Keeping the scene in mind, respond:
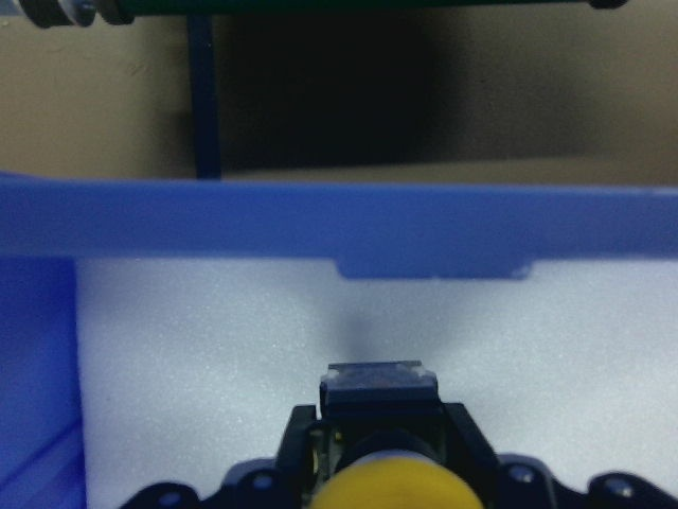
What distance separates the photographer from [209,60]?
206mm

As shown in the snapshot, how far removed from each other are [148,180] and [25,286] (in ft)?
0.223

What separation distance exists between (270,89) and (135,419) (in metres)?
0.143

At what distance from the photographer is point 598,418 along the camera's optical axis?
20.0 centimetres

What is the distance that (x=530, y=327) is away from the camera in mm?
196

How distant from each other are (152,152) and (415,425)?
152 mm

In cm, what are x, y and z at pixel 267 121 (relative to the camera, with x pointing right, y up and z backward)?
(-3.1, 5.6, -20.8)

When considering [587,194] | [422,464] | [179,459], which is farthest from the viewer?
[179,459]

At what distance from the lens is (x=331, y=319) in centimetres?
19.4

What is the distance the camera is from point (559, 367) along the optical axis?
0.648 ft

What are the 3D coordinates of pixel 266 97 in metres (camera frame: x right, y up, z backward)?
(-0.032, 0.066, -0.208)

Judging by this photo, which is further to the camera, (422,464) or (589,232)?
(422,464)

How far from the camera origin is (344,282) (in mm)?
192

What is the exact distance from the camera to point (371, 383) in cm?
15.0

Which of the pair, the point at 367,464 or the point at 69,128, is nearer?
the point at 367,464

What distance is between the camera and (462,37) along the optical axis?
0.210 m

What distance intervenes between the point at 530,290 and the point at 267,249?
147 millimetres

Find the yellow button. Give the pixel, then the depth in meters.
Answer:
[391, 487], 0.107 meters
